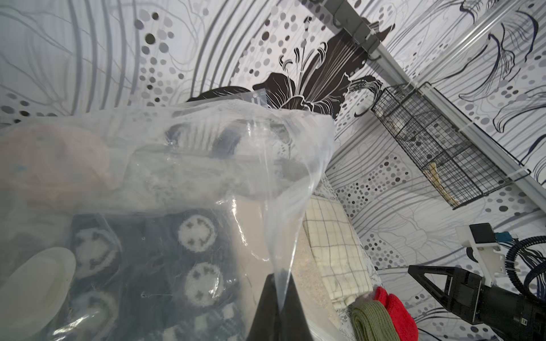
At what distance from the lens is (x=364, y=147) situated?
790 millimetres

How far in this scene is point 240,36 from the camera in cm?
36.1

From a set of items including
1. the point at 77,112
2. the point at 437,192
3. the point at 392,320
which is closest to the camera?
the point at 77,112

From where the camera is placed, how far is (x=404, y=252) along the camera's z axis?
2.217ft

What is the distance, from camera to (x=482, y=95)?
1.837 feet

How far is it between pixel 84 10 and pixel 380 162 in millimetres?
840

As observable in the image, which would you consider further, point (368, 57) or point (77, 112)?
point (368, 57)

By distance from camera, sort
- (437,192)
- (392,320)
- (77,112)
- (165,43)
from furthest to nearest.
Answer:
(437,192)
(392,320)
(77,112)
(165,43)

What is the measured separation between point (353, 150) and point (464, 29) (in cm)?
45.9

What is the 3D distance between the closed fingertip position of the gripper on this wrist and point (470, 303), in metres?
0.367

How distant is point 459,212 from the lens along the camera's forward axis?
22.74 inches

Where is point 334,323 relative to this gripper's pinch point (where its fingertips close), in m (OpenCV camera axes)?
(0.121, 0.249, 0.307)

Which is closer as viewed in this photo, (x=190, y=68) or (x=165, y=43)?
(x=165, y=43)

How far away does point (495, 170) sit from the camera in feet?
1.657

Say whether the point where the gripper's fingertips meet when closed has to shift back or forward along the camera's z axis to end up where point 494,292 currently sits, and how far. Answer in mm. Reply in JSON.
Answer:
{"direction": "forward", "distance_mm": 188}

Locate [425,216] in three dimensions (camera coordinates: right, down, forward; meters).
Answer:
(0.493, 0.140, 0.636)

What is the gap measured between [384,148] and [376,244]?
0.349 m

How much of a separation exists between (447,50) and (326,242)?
67.5 centimetres

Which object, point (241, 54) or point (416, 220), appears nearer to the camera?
point (241, 54)

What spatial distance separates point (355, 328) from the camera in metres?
0.480

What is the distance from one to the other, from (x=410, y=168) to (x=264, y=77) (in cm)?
57.9

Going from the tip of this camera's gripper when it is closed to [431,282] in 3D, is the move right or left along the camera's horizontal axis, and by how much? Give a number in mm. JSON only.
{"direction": "right", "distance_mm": 281}

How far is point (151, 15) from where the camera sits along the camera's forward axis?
29.3cm

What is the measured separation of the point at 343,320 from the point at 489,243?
0.342 meters

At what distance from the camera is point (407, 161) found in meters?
0.679

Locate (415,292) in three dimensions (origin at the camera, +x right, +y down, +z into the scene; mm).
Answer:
(467, 380, 644)

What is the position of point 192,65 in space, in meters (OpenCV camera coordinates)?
(-0.162, -0.191, 0.370)
